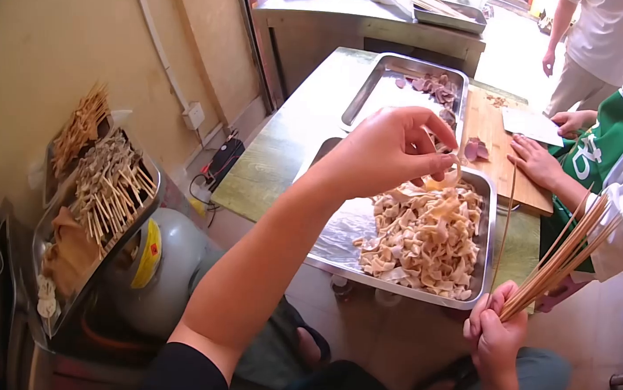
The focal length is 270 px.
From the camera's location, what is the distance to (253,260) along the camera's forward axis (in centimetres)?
23.7

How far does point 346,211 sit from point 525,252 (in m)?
0.351

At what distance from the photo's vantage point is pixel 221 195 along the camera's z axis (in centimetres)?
53.5

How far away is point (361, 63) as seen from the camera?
736 mm

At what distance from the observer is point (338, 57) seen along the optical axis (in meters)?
0.778

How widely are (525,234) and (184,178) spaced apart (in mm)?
1153

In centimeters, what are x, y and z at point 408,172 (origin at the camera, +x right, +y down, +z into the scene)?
(8.5, -2.0, 22.9)

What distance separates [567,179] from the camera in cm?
34.5

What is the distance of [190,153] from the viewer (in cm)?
113.4

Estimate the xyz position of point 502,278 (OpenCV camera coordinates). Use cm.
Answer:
(31.3, 14.9, 35.9)

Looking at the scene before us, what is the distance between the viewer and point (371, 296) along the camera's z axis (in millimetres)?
819

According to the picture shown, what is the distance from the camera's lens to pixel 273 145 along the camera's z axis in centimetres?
58.8

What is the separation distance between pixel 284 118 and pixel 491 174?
0.488m

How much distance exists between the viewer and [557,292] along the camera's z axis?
53.7 cm

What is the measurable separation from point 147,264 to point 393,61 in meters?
0.787

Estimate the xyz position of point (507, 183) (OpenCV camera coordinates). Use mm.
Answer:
(392, -19, 443)

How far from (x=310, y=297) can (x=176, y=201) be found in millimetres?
577

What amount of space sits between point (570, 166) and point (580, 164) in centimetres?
3.8
